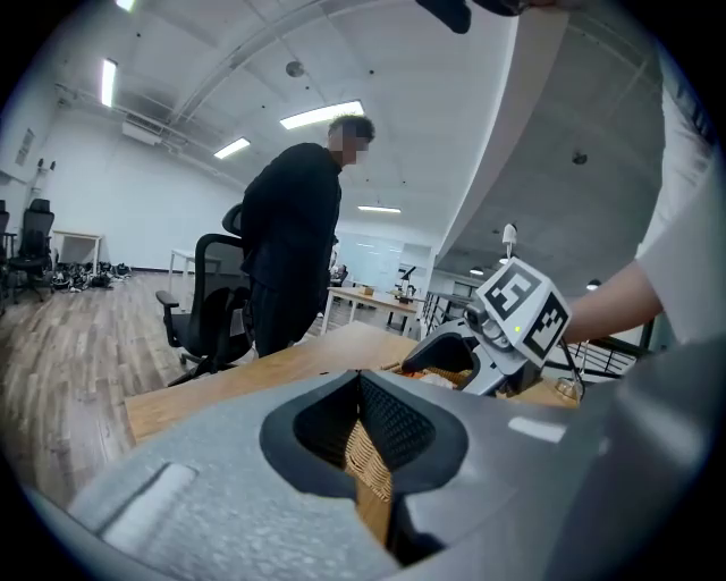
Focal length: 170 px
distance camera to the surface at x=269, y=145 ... 3.22 meters
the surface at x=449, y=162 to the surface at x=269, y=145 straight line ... 4.20 meters
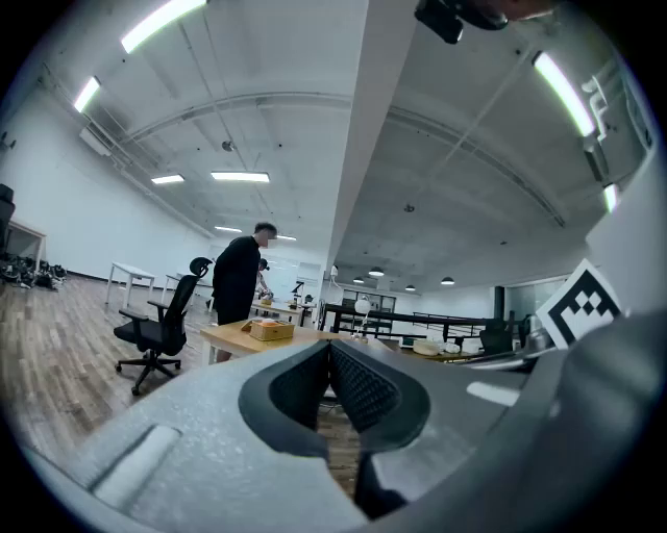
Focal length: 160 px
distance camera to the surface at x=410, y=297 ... 6.66 meters
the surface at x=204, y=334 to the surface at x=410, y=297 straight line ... 7.50 meters
